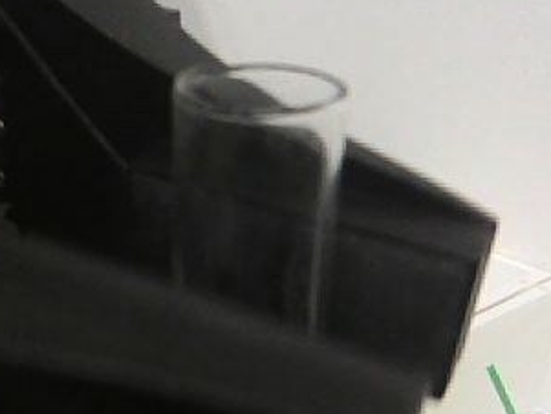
Between the point at (x=108, y=182) and the point at (x=487, y=35), the one that comes first in depth is the point at (x=108, y=182).
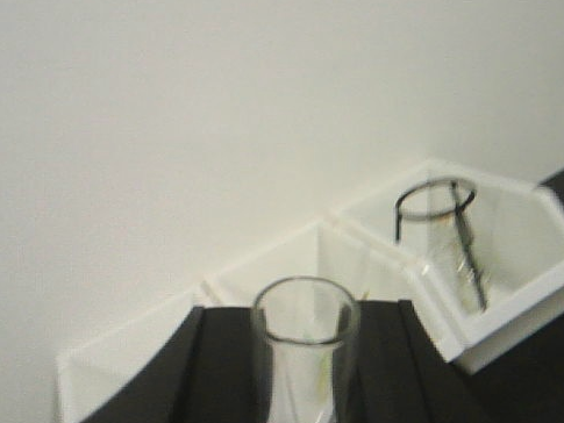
Between the point at (x=479, y=184) and the point at (x=298, y=381), the one that comes first in depth is the point at (x=298, y=381).
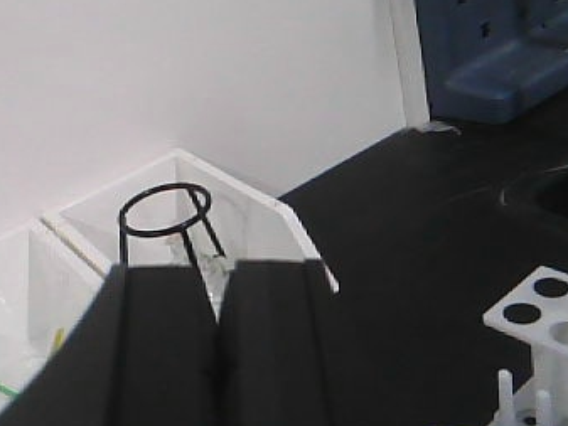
Between the point at (x=182, y=228) and the point at (x=526, y=167), the one that comes first in depth is the point at (x=182, y=228).
